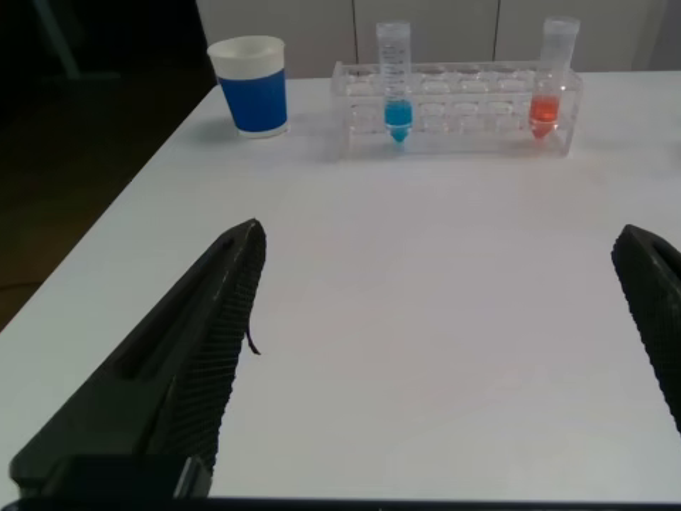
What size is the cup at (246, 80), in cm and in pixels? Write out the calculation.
True size ~ 10.6 cm
Edges: (245, 37), (248, 136)
Size in the image = sqrt((248 - 245)**2 + (136 - 37)**2) = 99 px
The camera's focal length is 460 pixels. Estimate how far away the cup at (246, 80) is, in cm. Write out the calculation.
Depth = focal length * true size / size in the image = 460 * 10.6 / 99 = 49.3 cm
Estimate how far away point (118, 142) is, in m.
2.248
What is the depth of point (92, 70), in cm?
301.3
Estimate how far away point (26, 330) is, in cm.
30.3
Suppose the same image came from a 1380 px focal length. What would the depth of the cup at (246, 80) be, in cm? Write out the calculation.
Depth = focal length * true size / size in the image = 1380 * 10.6 / 99 = 147.8 cm
